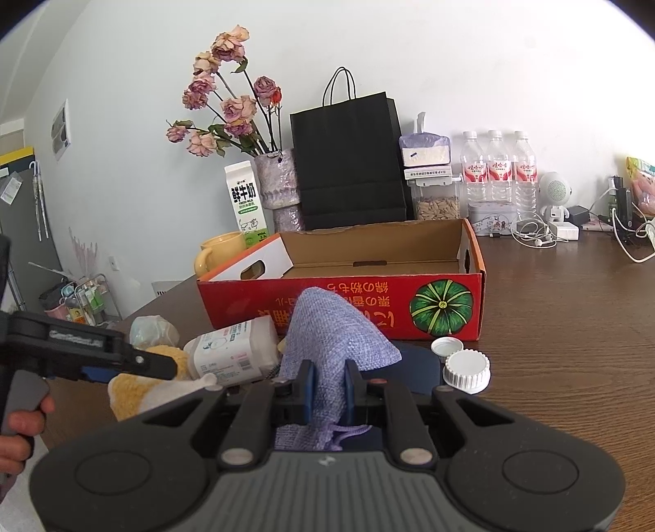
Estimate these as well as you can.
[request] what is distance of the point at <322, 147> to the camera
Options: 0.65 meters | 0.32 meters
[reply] 0.65 meters
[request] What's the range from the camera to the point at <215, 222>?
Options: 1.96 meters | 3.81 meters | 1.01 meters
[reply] 1.01 meters
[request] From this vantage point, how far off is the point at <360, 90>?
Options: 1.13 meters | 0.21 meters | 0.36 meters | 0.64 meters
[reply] 0.64 meters
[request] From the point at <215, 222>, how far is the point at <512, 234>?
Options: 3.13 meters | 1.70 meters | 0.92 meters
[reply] 0.92 meters
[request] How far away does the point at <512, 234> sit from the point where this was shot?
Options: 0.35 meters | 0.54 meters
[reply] 0.54 meters
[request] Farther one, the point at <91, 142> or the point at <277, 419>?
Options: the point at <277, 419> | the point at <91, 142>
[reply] the point at <91, 142>
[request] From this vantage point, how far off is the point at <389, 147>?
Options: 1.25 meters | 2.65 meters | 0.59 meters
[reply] 0.59 meters
